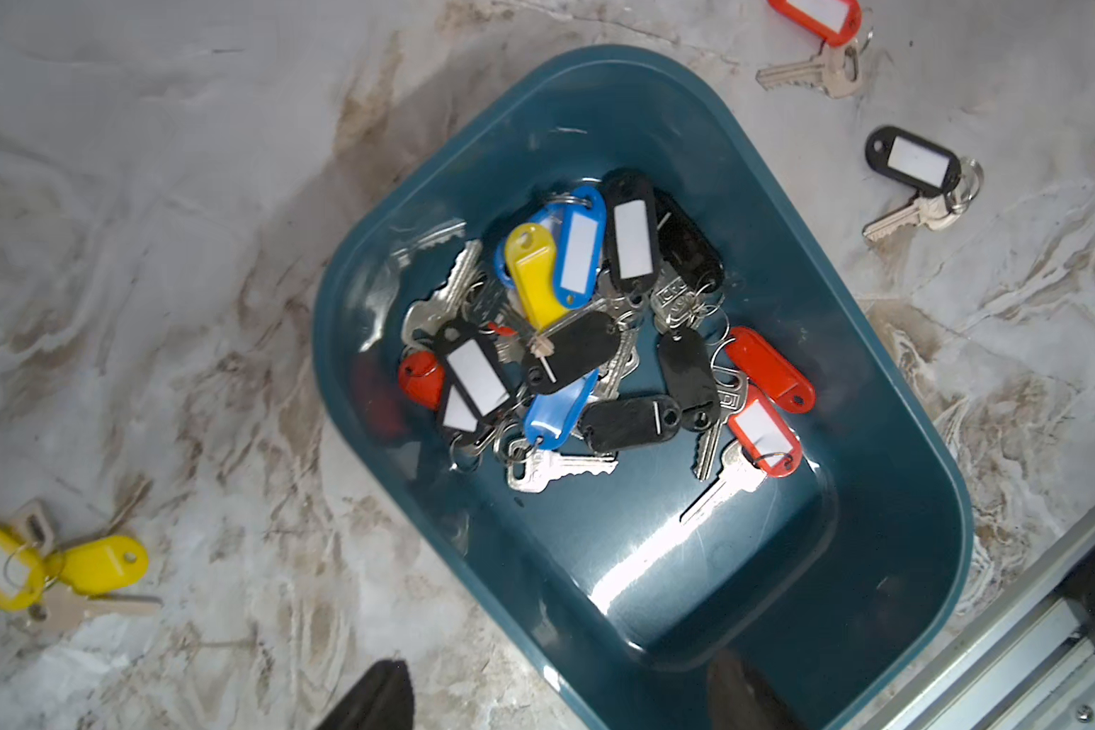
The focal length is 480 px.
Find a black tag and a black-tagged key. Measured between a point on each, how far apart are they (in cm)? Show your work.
Black tag: at (586, 343), depth ≈ 21.5 cm
Black-tagged key: at (629, 422), depth ≈ 22.3 cm
Difference across the image ≈ 3.9 cm
Depth difference = 22.3 - 21.5 = 0.8 cm
Straight-line distance = sqrt(difference across the image^2 + depth difference^2) = sqrt(3.9^2 + 0.8^2) = 4.0 cm
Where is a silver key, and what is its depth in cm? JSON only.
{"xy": [742, 478], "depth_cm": 23.8}
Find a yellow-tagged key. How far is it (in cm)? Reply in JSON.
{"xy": [530, 248], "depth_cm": 20.0}
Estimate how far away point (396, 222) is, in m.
0.157
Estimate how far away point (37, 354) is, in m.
0.202
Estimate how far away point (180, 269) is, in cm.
20.5
